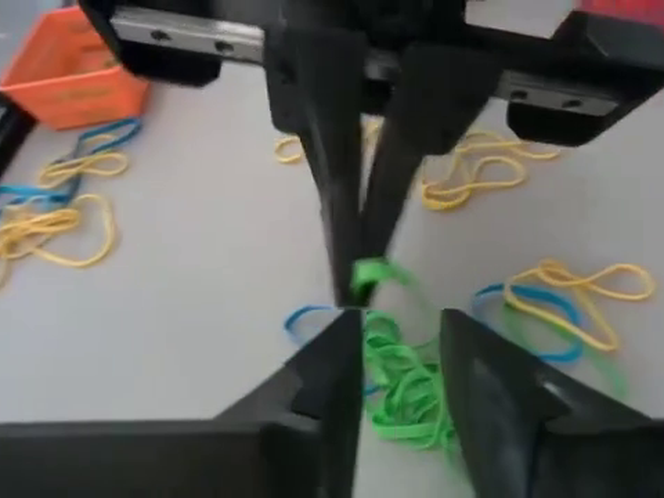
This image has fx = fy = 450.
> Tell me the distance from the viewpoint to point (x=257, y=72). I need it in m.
Somewhere near 0.480 meters.
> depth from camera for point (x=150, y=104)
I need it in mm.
That's 472 millimeters.
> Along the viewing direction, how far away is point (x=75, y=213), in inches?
14.8 inches or so.
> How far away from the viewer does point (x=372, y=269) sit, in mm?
The depth is 130 millimeters.
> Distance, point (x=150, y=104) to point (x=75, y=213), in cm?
I'd say 15.6 centimeters.
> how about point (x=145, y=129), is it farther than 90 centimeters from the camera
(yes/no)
no
